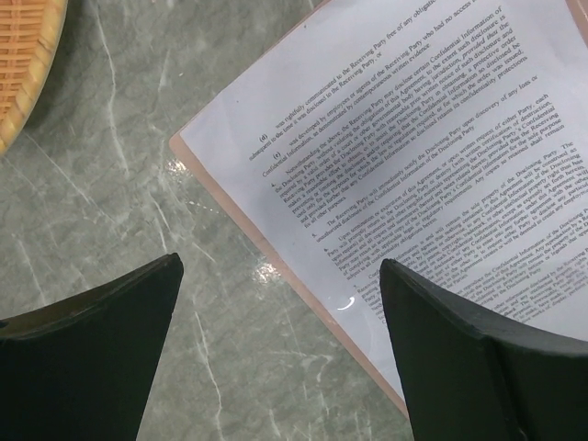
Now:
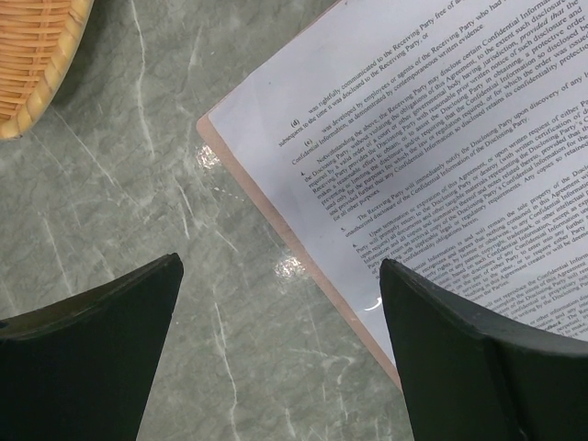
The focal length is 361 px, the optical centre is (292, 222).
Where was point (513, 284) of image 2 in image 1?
[471, 277]
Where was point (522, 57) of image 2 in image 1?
[465, 72]
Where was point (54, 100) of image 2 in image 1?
[26, 124]
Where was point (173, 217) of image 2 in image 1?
[150, 232]
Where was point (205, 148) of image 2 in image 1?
[178, 164]
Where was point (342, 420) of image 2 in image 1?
[323, 416]
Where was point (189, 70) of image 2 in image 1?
[159, 91]
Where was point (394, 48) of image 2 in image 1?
[351, 66]
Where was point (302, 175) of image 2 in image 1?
[273, 186]
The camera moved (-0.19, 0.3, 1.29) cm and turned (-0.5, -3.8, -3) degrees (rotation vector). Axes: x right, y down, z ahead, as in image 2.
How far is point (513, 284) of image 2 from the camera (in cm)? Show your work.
In image 1: (471, 277)
Lens distortion: small
Corrected for the turn = (471, 277) rotated by (0.5, 3.8, 3) degrees = (498, 286)
Shift in x = 498 - 513 = -15 px
Pixels from centre = 498 - 292 = 206 px
Depth = (focal length · move right - pixels from centre · move ahead) / shift = (361 · (-0.19) - 206 · 1.29) / (-15) = (-68.59 - 265.74) / (-15) = -334.33 / (-15) = 22.3 cm
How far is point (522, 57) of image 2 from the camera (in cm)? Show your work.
In image 1: (465, 72)
Lens distortion: small
Corrected for the turn = (465, 72) rotated by (0.5, 3.8, 3) degrees = (504, 73)
Shift in x = 504 - 522 = -18 px
Pixels from centre = 504 - 292 = 212 px
Depth = (focal length · move right - pixels from centre · move ahead) / shift = (361 · (-0.19) - 212 · 1.29) / (-18) = (-68.59 - 273.48) / (-18) = -342.07 / (-18) = 19.0 cm
